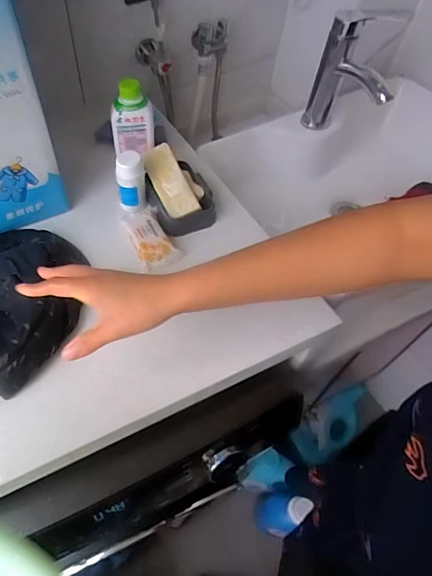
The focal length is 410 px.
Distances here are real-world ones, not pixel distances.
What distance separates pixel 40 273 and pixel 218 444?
1.015 feet

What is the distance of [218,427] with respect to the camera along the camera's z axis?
0.56m

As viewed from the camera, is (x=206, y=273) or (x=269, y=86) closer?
(x=206, y=273)

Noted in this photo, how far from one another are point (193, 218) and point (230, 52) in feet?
1.67

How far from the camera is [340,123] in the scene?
798mm

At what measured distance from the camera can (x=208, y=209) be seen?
0.60 meters

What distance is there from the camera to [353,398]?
135.3 cm

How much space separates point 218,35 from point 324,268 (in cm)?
59.8

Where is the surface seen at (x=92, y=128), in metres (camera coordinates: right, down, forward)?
(-0.265, -0.341, 0.811)

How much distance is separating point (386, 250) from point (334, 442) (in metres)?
1.02

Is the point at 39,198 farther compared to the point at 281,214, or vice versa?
the point at 281,214

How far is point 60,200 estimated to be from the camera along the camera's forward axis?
22.90 inches

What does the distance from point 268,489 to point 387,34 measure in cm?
104.8

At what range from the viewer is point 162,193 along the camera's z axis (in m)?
0.59

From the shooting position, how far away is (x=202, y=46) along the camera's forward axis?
0.77m

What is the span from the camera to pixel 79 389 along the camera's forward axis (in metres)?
0.46

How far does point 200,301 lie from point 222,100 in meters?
0.71

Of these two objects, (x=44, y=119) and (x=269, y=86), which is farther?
(x=269, y=86)

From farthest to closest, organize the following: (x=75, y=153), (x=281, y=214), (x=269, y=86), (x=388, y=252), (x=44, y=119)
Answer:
1. (x=269, y=86)
2. (x=281, y=214)
3. (x=75, y=153)
4. (x=44, y=119)
5. (x=388, y=252)

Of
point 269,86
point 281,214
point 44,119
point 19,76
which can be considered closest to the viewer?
point 19,76

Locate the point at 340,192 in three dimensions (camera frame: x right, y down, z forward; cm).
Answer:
(22.5, -19.2, 85.5)

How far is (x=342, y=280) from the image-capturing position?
396 millimetres

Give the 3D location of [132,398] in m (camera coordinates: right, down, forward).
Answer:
(-0.103, 0.125, 0.476)
